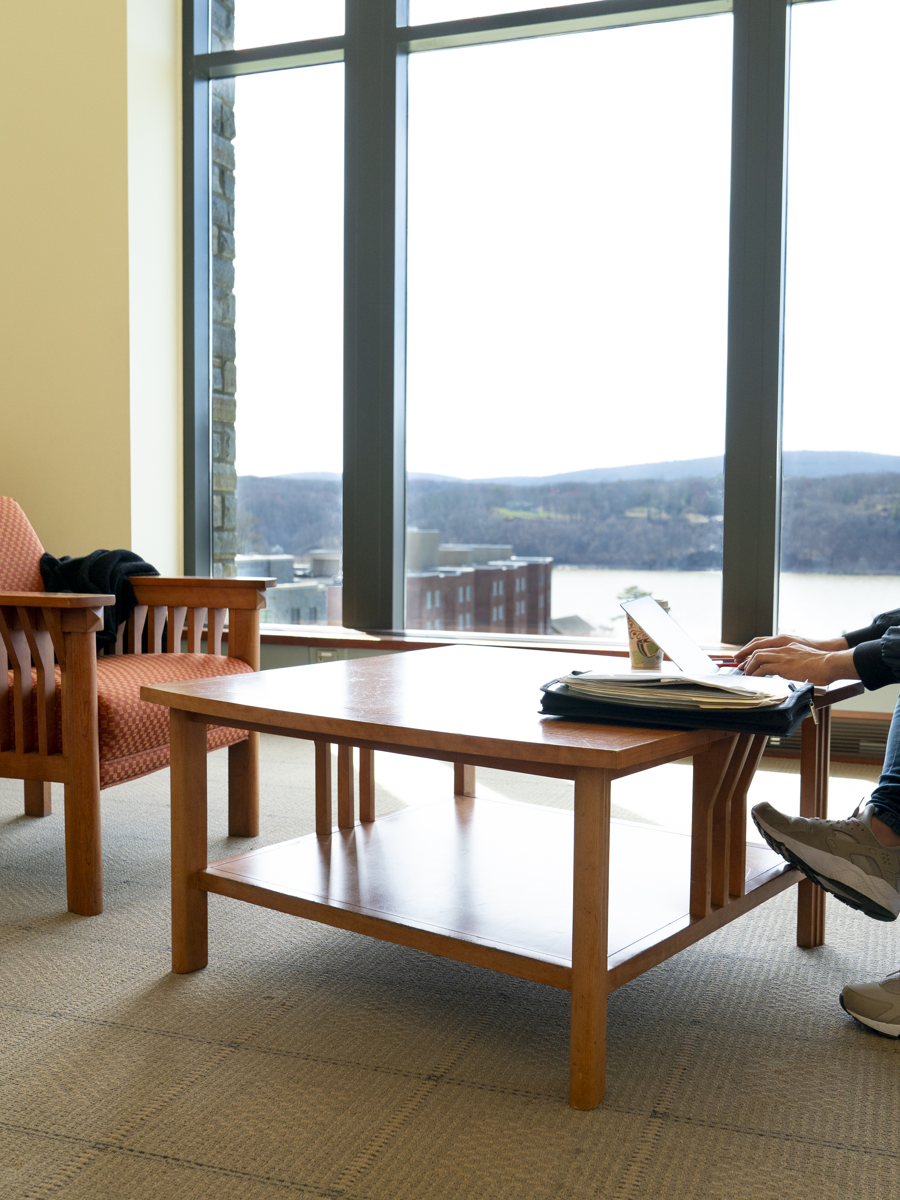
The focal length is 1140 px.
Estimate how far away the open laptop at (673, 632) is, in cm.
188.3
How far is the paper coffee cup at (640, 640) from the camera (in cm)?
205.5
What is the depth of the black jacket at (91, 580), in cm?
311.7
